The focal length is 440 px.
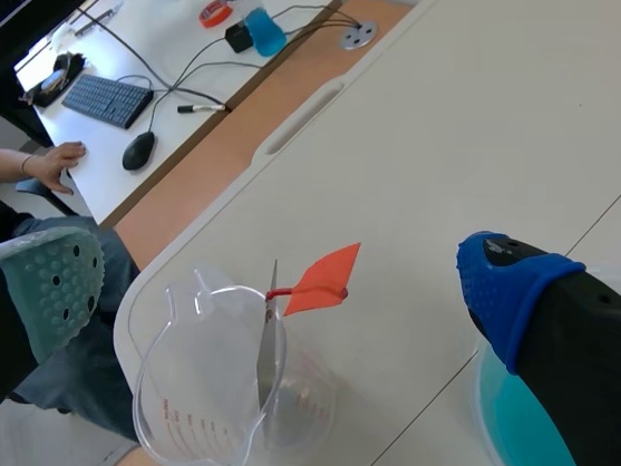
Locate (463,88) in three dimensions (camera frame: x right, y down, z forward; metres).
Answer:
(0.128, -0.121, 0.362)

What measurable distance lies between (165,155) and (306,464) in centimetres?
76.1

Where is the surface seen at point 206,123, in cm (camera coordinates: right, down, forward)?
(-21.1, -22.4, 89.7)

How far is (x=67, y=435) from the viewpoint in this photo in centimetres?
161.3

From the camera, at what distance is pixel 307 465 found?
0.264m

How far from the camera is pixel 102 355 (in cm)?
114.4

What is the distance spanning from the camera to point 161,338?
252mm

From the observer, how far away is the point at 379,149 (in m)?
0.367

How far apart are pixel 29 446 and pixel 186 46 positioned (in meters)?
1.596

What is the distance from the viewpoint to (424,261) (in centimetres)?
29.9

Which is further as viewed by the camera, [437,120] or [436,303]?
[437,120]

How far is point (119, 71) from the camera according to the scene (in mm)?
1208

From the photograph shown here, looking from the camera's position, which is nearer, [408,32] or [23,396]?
[408,32]

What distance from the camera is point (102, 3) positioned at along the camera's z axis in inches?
63.02

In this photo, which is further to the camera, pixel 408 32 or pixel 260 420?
pixel 408 32

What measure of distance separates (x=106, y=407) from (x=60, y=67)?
1.045 m

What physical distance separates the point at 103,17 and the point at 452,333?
1.685 metres
